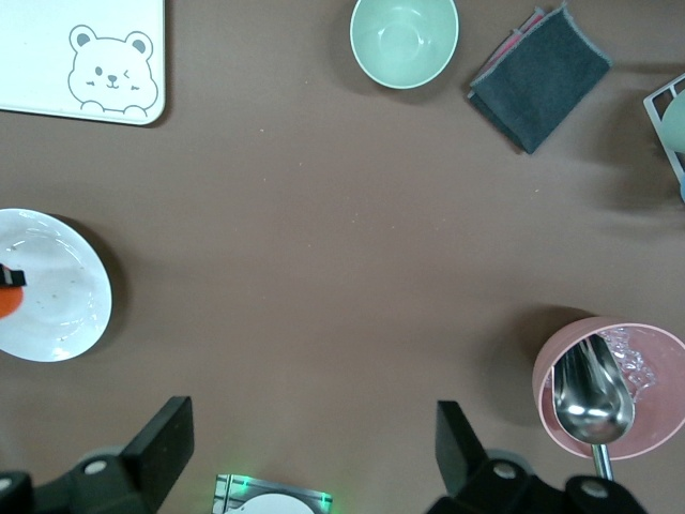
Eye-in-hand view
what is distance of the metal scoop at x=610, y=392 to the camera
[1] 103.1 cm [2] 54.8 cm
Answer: 2
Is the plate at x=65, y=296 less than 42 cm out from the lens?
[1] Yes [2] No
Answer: 2
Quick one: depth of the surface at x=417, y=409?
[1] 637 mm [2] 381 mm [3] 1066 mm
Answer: 1
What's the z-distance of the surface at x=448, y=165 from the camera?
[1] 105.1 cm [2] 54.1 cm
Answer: 2
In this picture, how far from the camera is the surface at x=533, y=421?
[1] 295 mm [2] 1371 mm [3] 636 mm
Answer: 3
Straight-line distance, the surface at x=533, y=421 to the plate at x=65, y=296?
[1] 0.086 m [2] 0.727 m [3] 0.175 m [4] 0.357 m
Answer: 2
